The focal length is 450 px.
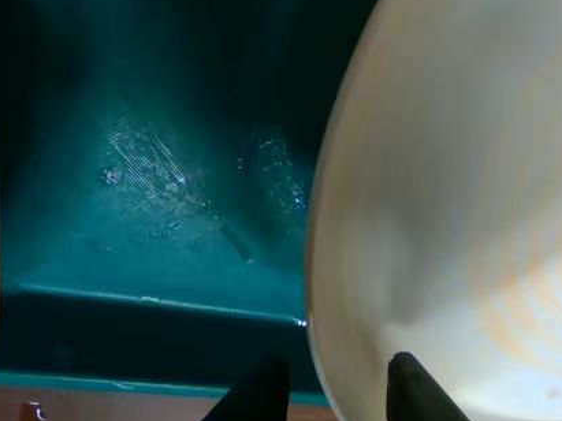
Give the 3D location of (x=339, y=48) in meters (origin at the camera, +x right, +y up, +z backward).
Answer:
(0.011, 0.030, -0.082)

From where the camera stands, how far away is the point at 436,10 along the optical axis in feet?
0.244

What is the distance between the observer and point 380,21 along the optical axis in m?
0.075

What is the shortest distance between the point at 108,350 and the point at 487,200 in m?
0.093

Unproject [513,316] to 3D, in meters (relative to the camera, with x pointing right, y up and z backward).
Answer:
(0.059, -0.027, -0.106)

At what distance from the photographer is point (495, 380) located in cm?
11.1

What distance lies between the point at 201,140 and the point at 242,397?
49 mm

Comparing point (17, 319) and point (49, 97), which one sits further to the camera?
point (17, 319)

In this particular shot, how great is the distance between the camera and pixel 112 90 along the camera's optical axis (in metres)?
0.086

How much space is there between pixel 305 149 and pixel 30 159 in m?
0.053

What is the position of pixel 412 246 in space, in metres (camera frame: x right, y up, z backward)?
(0.029, -0.008, -0.095)

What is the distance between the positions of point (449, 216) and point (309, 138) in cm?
3.5

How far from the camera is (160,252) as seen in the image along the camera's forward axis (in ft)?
0.348

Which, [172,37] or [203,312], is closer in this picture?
[172,37]

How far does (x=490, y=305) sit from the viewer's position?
4.08 inches

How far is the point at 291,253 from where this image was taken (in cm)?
10.8

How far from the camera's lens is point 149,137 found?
0.091 metres

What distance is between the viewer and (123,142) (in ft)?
0.301

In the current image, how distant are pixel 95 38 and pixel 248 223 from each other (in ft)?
0.152

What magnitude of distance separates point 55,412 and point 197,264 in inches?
2.80
